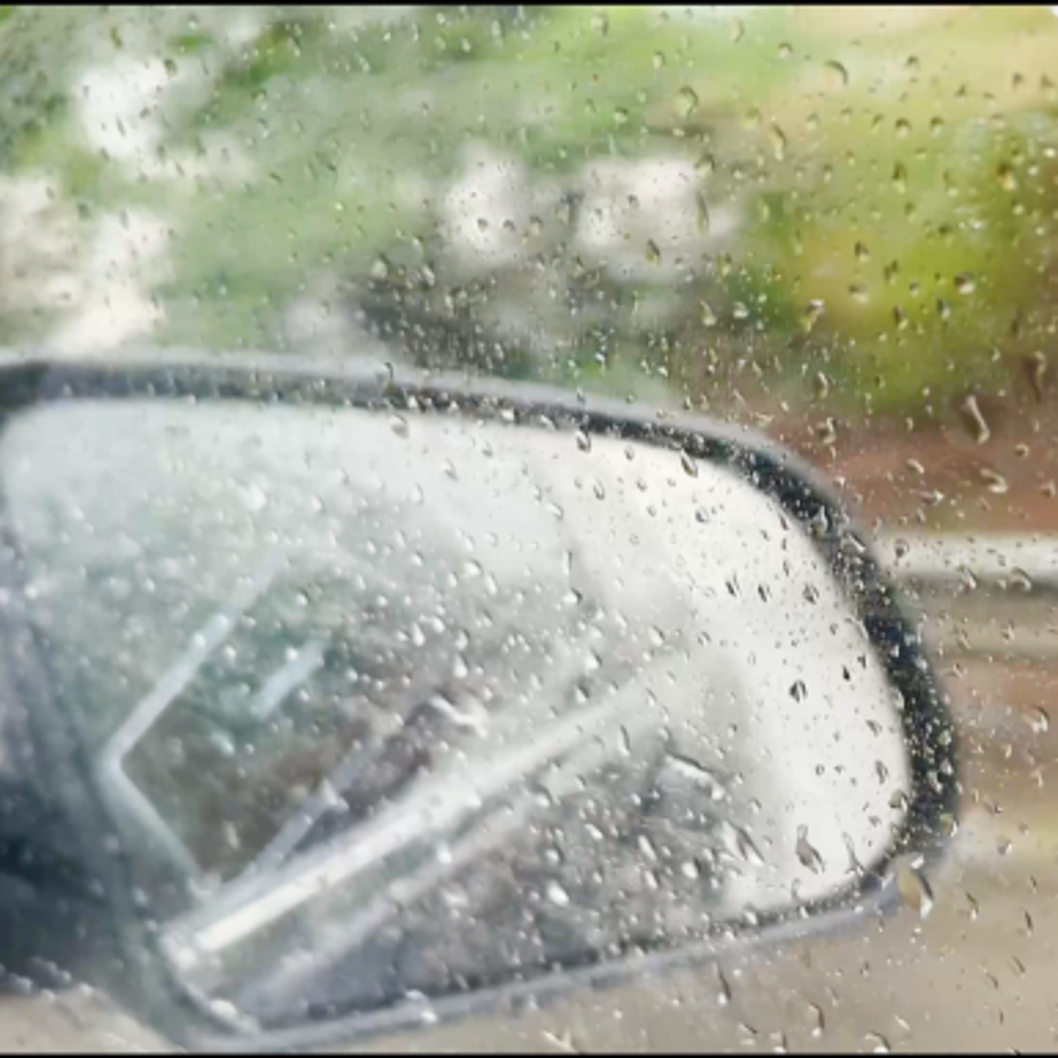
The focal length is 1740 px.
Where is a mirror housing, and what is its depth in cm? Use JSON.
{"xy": [311, 410], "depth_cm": 32.9}
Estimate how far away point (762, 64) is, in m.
0.27
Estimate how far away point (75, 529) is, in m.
0.36
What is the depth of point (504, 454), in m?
0.30
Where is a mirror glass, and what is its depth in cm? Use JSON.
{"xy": [441, 688], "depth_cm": 32.4}
